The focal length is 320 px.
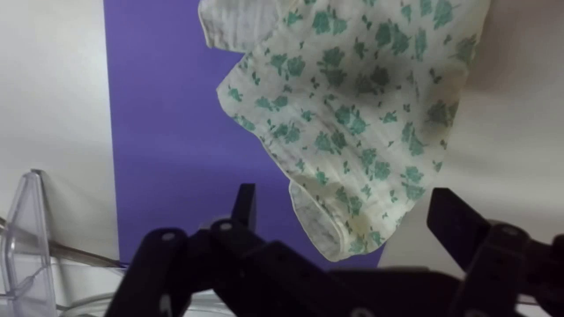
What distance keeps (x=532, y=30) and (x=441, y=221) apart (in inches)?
7.29

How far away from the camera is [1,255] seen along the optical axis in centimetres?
26.4

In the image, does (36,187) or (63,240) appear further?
(63,240)

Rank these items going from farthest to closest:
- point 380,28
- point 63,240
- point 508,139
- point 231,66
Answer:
point 63,240
point 508,139
point 231,66
point 380,28

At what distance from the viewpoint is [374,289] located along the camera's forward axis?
87mm

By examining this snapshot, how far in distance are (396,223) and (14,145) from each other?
0.315 m

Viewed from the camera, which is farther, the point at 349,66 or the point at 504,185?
the point at 504,185

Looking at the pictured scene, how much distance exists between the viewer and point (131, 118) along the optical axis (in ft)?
0.852

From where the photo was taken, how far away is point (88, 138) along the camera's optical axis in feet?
0.876

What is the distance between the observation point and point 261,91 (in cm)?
23.2

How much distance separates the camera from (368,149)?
0.250m

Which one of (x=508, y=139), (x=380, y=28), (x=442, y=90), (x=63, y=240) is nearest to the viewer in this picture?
(x=442, y=90)

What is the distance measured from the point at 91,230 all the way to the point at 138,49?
0.596 ft

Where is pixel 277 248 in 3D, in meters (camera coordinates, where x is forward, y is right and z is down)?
(0.096, -0.002, 0.026)

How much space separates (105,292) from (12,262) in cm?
9.6

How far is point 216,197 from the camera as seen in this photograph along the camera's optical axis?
293 mm

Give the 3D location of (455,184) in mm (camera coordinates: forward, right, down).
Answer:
(291, 154, 22)

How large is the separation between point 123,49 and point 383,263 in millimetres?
301

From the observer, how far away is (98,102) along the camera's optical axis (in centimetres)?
25.4

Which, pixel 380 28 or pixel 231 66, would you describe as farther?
pixel 231 66

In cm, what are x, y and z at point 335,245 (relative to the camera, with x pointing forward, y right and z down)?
(24.5, 3.9, 6.5)

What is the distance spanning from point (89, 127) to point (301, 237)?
209 millimetres

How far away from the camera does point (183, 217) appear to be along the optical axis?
0.302 m
